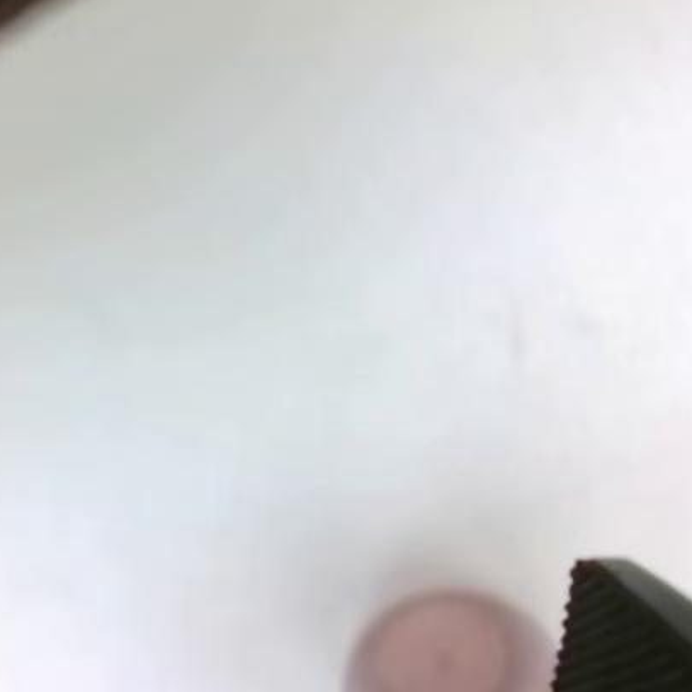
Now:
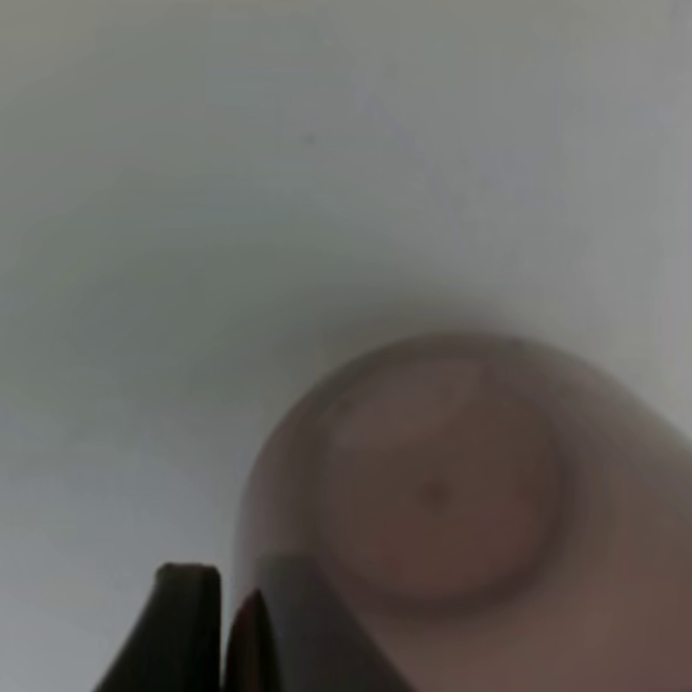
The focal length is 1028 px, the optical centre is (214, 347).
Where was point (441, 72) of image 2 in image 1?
[395, 407]
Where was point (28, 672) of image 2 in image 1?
out of view
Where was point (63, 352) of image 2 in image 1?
[211, 545]
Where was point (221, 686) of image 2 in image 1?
on the gripper
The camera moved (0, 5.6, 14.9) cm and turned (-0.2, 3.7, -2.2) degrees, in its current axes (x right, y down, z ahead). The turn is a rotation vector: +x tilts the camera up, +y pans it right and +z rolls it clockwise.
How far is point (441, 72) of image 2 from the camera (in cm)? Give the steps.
Match in image 1: (395, 407)
Lens distortion: small
With the camera's turn undone = (395, 407) rotated by (0.2, -3.7, 2.2) degrees = (325, 408)
Shift in y = 408 - 72 = 336 px
Pixels from centre = 408 - 347 = 61 px
Depth = (focal length * move down - pixels from centre * move ahead) / shift = (1028 * 5.6 - 61 * 14.9) / 336 = (5756.8 - 908.9) / 336 = 4847.9 / 336 = 14.4 cm
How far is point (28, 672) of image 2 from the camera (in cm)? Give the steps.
Match in image 1: out of view, so can't triangulate
Estimated depth: about 16.8 cm
